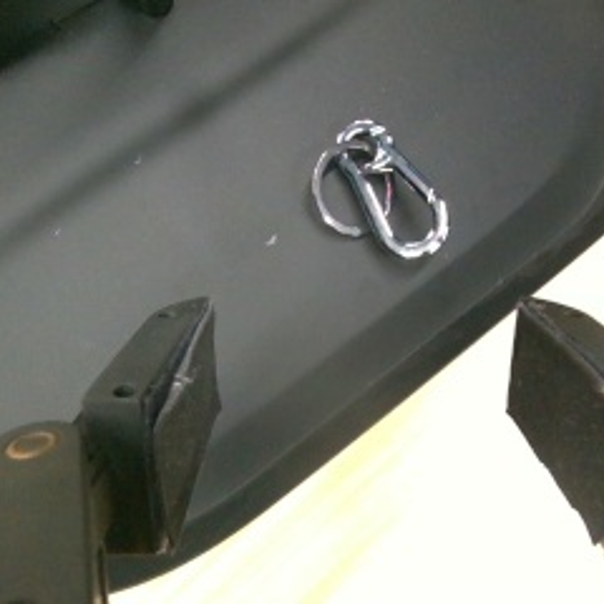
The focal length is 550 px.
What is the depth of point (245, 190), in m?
0.174
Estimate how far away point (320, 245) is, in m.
0.177
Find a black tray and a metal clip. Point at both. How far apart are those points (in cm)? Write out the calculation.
Black tray: at (46, 154), depth ≈ 16.5 cm
Metal clip: at (366, 139), depth ≈ 18.2 cm
Offset in the image plane ≈ 9.9 cm
Depth offset = 18.2 - 16.5 = 1.7 cm
Total distance = √(offset in the image plane² + depth offset²) = √(9.9² + 1.7²) = 10.0 cm
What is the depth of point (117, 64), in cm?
17.1
